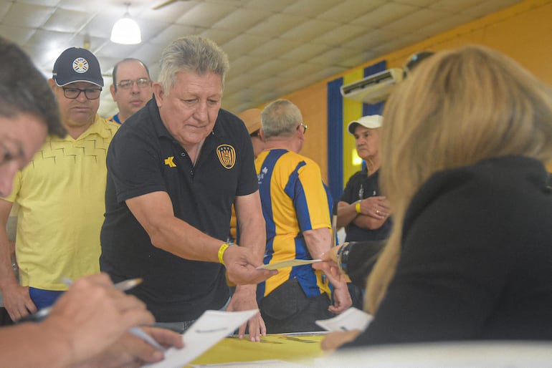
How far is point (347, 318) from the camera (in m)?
1.17
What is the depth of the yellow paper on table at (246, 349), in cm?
148.9
